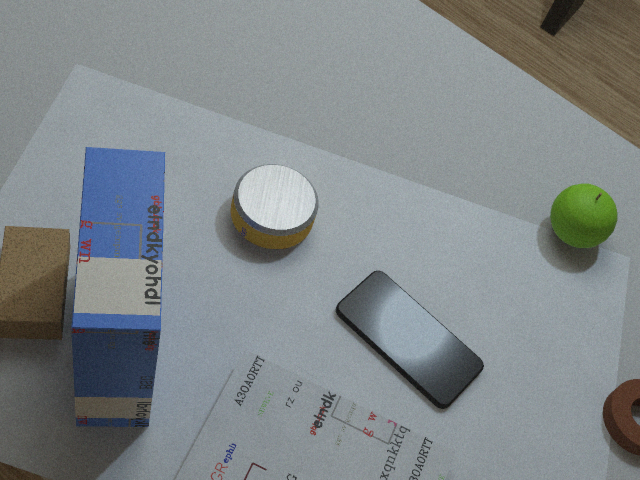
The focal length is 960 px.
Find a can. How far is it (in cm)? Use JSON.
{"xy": [274, 206], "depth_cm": 93.5}
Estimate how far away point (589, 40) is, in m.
2.10
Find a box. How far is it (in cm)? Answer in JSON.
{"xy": [118, 287], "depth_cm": 68.4}
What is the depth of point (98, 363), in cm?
71.2
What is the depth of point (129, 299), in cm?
68.0
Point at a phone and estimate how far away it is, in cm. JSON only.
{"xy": [410, 339], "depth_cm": 91.8}
